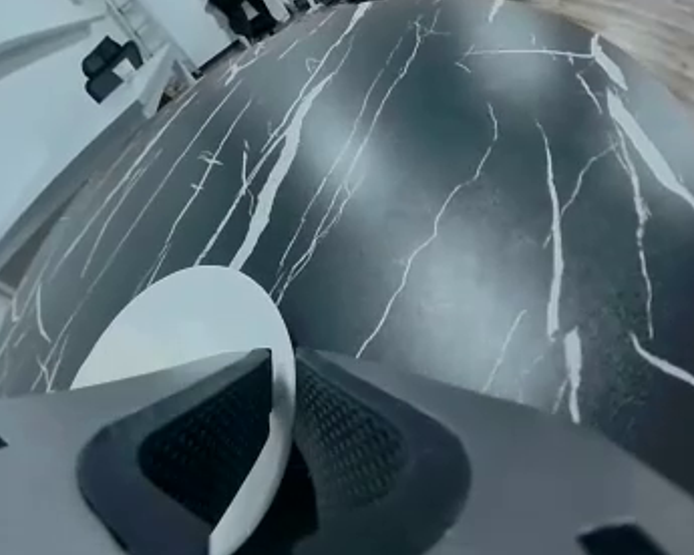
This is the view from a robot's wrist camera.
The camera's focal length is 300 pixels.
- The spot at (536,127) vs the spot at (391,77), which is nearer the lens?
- the spot at (536,127)
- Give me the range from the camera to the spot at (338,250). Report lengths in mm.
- 154 mm
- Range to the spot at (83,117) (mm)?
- 1461 mm
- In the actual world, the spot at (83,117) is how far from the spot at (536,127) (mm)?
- 2602 mm
